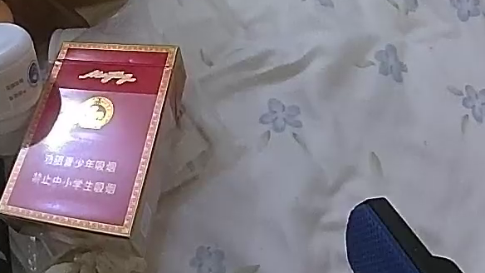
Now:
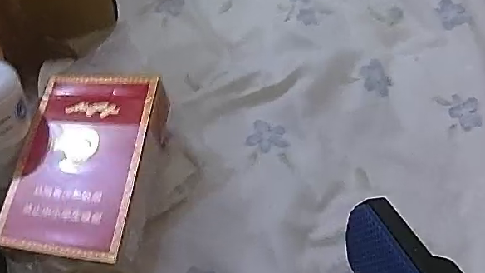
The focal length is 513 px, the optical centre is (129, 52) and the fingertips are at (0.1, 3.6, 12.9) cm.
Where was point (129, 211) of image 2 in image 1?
[145, 183]
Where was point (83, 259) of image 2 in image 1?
[94, 231]
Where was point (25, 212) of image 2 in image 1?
[33, 181]
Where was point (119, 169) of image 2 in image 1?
[134, 139]
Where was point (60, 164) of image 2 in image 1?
[71, 133]
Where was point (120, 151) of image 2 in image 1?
[135, 120]
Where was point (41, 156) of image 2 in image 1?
[51, 124]
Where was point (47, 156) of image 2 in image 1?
[58, 124]
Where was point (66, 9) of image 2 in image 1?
out of view
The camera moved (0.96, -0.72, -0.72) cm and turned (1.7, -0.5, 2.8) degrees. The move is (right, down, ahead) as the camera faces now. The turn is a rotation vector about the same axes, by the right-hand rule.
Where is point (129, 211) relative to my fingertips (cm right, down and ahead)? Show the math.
Same point in image 1: (145, 183)
Lens distortion: small
Corrected for the turn = (145, 183) rotated by (-1.7, 0.5, -2.8) degrees = (156, 198)
Shift in x = 156 - 129 = 27 px
Pixels from centre = 156 - 129 = 27 px
Depth = (focal length * move right - pixels from centre * move ahead) / shift = (513 * 0.96 - 27 * (-0.72)) / 27 = (492.48 - (-19.44)) / 27 = 511.92 / 27 = 19.0 cm
Right of the camera ~ 0.0 cm
Down from the camera ~ 6.1 cm
From the fingertips = (right, down, depth) - fingertips = (0.0, 6.1, 19.0) - (0.1, 3.6, 12.9) = (-0.1, 2.5, 6.1) cm
Is that point where the fingertips would close? no
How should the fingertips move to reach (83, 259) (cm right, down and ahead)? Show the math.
Same point in image 1: (94, 231)
Lens distortion: too large to triangulate
Estimated depth ~ 17.5 cm
Right of the camera ~ -1.7 cm
Down from the camera ~ 7.5 cm
From the fingertips = (right, down, depth) - fingertips = (-1.7, 7.5, 17.5) - (0.1, 3.6, 12.9) = (-1.8, 3.9, 4.6) cm
Is that point where the fingertips would close? no
